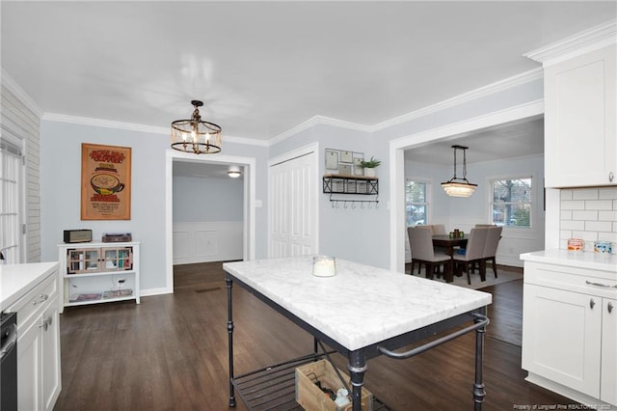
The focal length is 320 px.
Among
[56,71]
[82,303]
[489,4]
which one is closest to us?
[489,4]

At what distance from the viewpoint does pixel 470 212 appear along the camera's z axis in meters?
7.59

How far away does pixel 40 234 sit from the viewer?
3848 millimetres

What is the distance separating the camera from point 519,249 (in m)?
6.73

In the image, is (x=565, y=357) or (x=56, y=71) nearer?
(x=565, y=357)

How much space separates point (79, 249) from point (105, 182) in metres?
0.90

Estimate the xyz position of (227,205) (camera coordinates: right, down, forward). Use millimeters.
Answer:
(-2072, -12, 8117)

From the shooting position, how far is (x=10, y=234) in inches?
122

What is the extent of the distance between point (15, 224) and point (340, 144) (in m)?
3.63

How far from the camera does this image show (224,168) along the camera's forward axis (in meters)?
6.61

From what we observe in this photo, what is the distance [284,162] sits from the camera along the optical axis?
4.79 meters

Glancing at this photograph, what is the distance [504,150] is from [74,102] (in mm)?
6642

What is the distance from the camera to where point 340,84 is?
296 centimetres

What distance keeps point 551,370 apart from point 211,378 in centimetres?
229

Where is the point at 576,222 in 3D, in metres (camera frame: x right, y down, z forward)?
(1.98, 0.12, 2.36)

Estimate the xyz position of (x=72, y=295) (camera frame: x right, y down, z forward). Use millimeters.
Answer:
(-3001, 1147, 4062)

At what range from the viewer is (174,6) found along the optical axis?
183 cm

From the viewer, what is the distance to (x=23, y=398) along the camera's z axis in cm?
137

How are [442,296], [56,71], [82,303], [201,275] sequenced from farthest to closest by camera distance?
[201,275] → [82,303] → [56,71] → [442,296]

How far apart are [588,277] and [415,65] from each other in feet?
6.18

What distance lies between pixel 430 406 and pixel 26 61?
3.83 metres

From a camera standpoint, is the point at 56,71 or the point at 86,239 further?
the point at 86,239

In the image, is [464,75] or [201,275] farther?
[201,275]
